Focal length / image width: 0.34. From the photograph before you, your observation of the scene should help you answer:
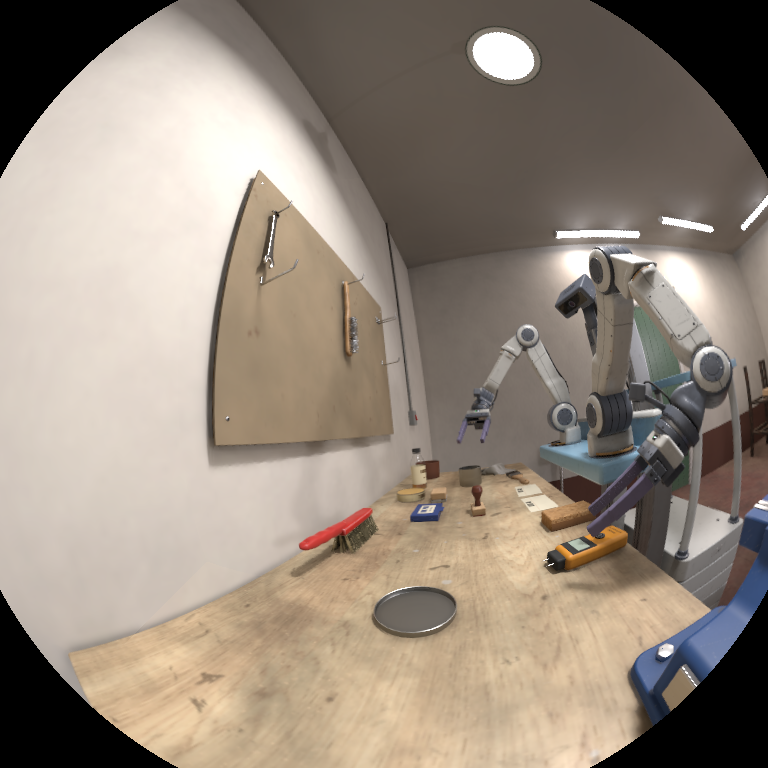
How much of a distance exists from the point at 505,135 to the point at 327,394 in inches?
74.86

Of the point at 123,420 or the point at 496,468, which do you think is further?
the point at 496,468

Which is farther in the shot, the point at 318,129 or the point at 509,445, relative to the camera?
the point at 509,445

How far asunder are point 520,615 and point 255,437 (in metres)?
0.463

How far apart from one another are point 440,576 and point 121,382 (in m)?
0.523

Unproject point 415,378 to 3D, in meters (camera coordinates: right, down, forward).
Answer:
(0.242, -0.042, 2.006)

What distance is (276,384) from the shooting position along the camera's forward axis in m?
0.472

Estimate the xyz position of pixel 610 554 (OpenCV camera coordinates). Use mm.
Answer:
(345, 260, 231)

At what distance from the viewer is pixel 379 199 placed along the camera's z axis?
5.400 ft

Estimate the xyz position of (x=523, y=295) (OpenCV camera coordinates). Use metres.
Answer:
(1.348, -0.855, 2.193)

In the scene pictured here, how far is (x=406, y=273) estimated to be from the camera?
2.524 metres

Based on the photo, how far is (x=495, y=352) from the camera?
2217mm

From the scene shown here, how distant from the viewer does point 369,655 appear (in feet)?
0.552

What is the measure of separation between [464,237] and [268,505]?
2537 mm

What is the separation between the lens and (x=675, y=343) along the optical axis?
0.185m

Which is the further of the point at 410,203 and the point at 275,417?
the point at 410,203

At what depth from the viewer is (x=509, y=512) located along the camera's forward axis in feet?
1.833

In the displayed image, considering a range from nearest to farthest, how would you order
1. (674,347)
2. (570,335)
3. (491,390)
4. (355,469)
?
(674,347) → (355,469) → (491,390) → (570,335)

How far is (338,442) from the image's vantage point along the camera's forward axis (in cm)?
71.8

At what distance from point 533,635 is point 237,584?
1.381 ft

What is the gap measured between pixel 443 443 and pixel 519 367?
96.6 centimetres

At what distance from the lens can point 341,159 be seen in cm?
108.7

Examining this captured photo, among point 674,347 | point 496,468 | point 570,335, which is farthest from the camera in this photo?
point 570,335
